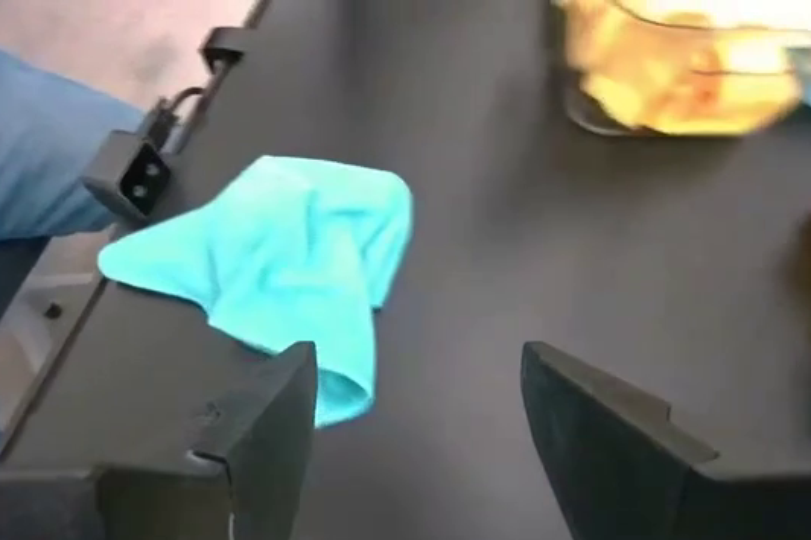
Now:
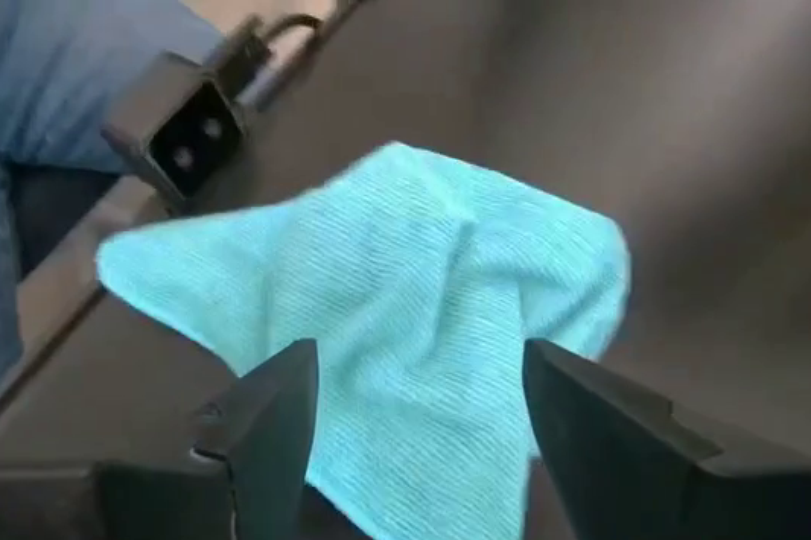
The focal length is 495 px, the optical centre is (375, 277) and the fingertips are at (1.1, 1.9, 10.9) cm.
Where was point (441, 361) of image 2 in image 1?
[312, 265]
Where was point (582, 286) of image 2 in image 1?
[383, 213]
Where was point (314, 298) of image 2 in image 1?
[236, 249]
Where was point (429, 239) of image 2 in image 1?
[293, 204]
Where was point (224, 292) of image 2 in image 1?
[184, 261]
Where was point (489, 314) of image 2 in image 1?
[334, 237]
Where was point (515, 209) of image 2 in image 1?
[338, 177]
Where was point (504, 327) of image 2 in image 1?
[344, 242]
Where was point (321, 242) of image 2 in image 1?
[234, 219]
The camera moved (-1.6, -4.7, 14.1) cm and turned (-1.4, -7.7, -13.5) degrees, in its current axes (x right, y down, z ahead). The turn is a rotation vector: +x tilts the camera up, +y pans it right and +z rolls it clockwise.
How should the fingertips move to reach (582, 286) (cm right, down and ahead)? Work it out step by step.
Match in image 1: (383, 213)
Lens distortion: small
Without the rotation = (383, 213) rotated by (1.4, 7.7, 13.5) degrees = (466, 211)
Disparity in x = 466 - 582 = -116 px
Pixels from centre = 466 - 375 = 91 px
Depth = (focal length * move right - pixels from centre * move ahead) / disparity = (495 * (-1.6) - 91 * 14.1) / (-116) = (-792 - 1283.1) / (-116) = -2075.1 / (-116) = 17.9 cm
Right of the camera = (x - centre x) * depth / focal length = (582 - 375) * 17.9 / 495 = 7.5 cm
Down from the camera = (y - centre y) * depth / focal length = (286 - 277) * 17.9 / 495 = 0.3 cm
From the fingertips = (right, down, depth) - fingertips = (7.5, 0.3, 17.9) - (1.1, 1.9, 10.9) = (6.4, -1.6, 7.0) cm
Between the fingers? no
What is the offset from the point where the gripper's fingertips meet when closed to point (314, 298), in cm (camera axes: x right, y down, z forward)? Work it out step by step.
Match in image 1: (236, 249)
Lens distortion: small
Without the rotation = (236, 249) rotated by (1.4, 7.7, 13.5) degrees = (316, 215)
Disparity in y = 215 - 298 = -83 px
Pixels from centre = 215 - 277 = -62 px
Depth = (focal length * move down - pixels from centre * move ahead) / disparity = (495 * (-4.7) - (-62) * 14.1) / (-83) = (-2326.5 - (-874.2)) / (-83) = -1452.3 / (-83) = 17.5 cm
Right of the camera = (x - centre x) * depth / focal length = (314 - 375) * 17.5 / 495 = -2.2 cm
Down from the camera = (y - centre y) * depth / focal length = (298 - 277) * 17.5 / 495 = 0.7 cm
From the fingertips = (right, down, depth) - fingertips = (-2.2, 0.7, 17.5) - (1.1, 1.9, 10.9) = (-3.3, -1.2, 6.6) cm
Between the fingers? no
